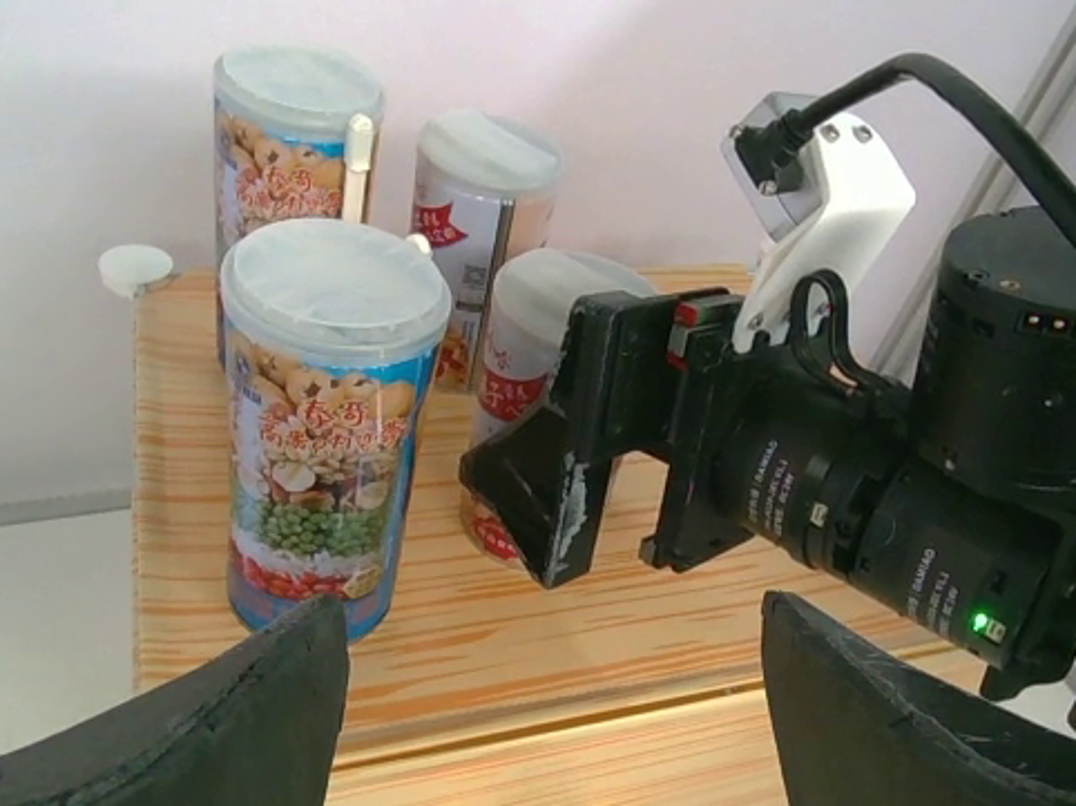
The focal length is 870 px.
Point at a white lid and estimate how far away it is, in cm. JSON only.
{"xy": [351, 291], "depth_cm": 24.9}
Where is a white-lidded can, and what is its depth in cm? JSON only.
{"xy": [485, 168], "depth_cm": 37.6}
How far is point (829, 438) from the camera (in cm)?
26.3
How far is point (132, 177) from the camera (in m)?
0.562
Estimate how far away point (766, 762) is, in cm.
42.7
